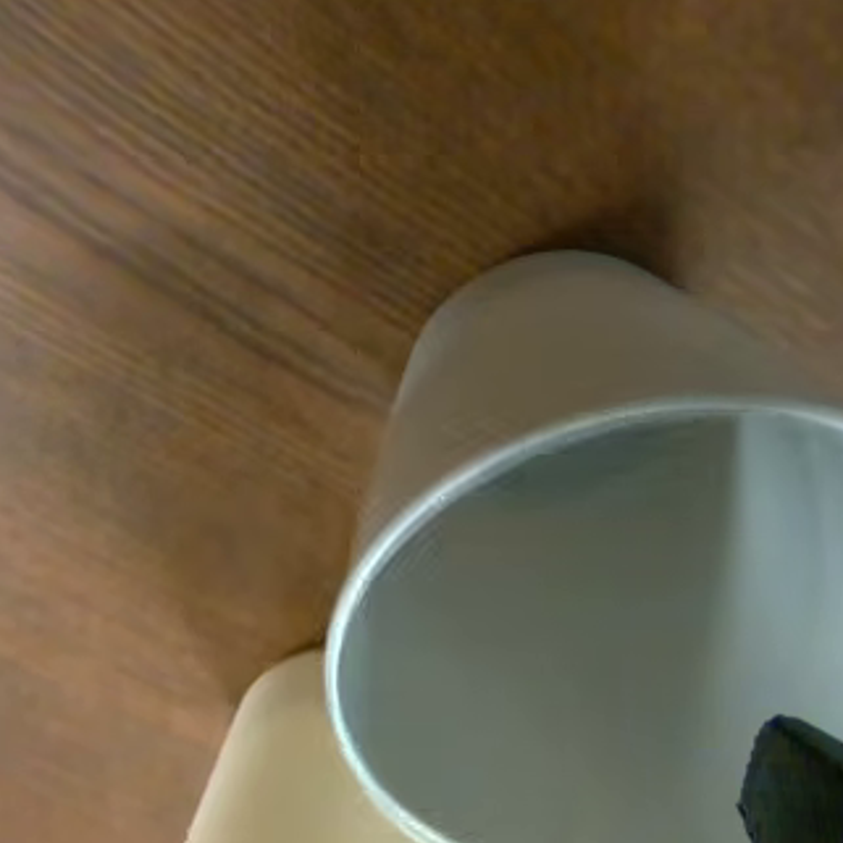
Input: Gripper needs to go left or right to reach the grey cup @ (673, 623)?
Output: right
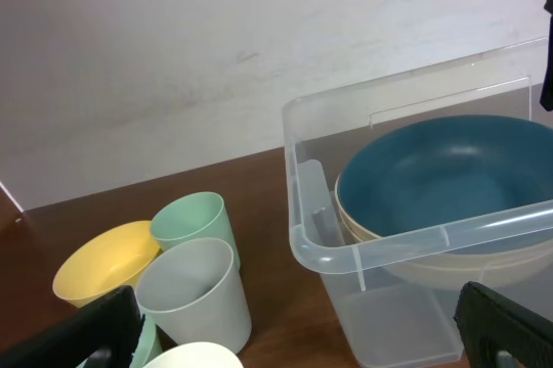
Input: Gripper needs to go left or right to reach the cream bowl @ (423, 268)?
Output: right
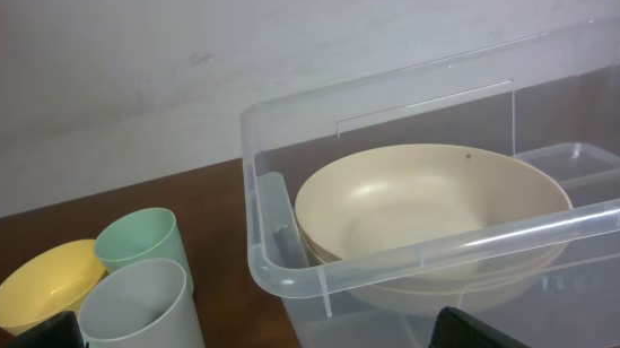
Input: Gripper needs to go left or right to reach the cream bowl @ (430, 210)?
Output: right
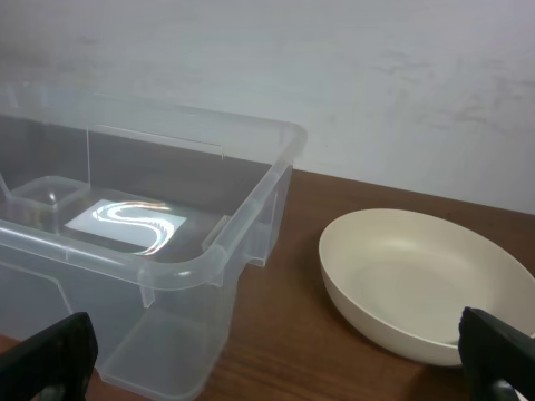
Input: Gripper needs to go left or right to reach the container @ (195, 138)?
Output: left
